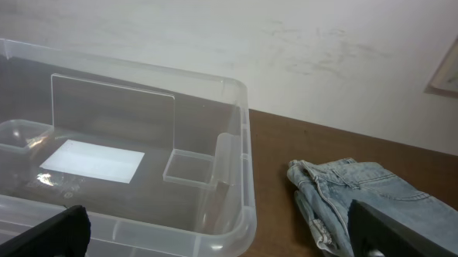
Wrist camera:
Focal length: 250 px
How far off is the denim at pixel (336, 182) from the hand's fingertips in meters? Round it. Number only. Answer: 0.32
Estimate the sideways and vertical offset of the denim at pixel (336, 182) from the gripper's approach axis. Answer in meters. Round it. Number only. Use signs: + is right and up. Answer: (0.18, -0.15)
